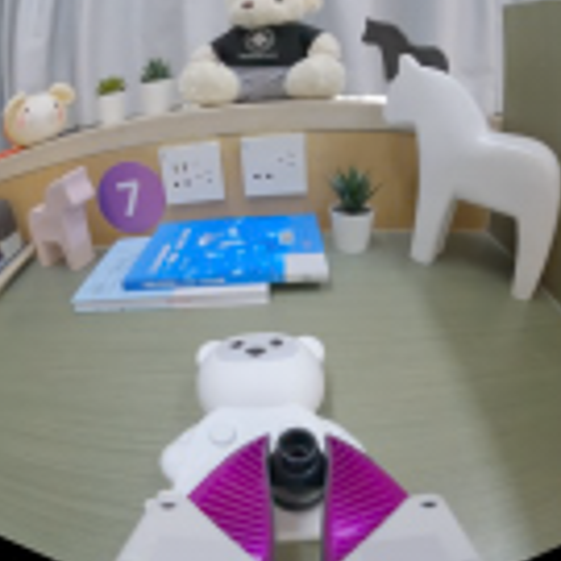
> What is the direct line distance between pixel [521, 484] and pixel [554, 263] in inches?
about 11.8 inches
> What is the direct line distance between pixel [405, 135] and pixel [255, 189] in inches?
about 8.9 inches
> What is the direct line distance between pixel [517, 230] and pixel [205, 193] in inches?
about 18.1 inches
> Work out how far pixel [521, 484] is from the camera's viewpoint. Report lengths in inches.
about 7.1 inches
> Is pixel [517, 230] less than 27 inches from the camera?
yes
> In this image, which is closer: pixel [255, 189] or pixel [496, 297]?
pixel [496, 297]
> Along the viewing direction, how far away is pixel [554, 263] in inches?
about 14.1 inches
